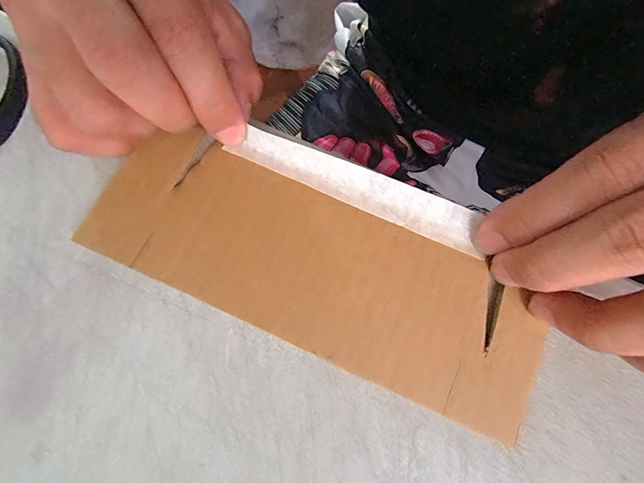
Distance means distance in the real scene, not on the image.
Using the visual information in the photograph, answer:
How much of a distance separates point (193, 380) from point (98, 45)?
0.387ft

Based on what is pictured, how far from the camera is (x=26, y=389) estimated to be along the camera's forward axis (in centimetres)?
12.4

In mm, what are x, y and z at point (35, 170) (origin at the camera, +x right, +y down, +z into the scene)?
(-134, -33, 147)

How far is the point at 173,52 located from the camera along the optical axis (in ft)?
0.348

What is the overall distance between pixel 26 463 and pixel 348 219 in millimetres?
154

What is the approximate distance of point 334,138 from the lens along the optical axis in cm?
36.2

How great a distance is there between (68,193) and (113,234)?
0.116 feet

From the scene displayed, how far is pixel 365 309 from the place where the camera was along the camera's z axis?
12.4cm

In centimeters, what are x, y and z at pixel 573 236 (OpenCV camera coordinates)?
(7.5, -0.2, 9.4)

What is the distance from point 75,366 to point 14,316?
0.036m

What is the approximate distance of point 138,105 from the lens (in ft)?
0.360

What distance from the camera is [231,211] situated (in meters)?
0.136

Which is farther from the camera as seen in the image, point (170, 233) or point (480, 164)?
point (480, 164)

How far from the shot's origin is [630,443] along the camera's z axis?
114mm

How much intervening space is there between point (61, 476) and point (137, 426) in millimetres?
31

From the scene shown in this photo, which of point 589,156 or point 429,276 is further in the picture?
point 429,276

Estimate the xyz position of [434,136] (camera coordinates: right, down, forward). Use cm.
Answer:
(12.4, -11.5, 34.5)

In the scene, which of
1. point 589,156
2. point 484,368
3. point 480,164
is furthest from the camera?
point 480,164

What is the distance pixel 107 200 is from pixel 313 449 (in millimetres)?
133

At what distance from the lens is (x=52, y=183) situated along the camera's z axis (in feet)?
0.478

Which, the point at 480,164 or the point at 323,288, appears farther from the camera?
the point at 480,164

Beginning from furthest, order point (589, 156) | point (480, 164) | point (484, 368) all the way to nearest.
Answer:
1. point (480, 164)
2. point (484, 368)
3. point (589, 156)

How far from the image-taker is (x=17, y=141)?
5.95 inches
